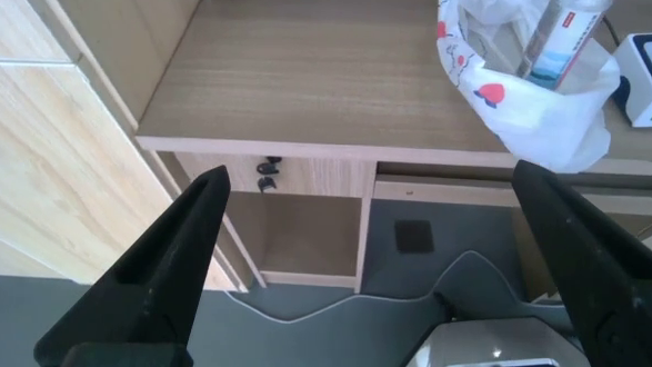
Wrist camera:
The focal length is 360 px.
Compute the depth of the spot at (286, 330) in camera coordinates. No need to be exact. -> about 101 centimetres
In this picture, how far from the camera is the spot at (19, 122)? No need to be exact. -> about 47 centimetres
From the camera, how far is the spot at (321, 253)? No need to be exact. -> about 101 centimetres
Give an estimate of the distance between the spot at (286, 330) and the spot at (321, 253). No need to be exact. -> about 24 centimetres
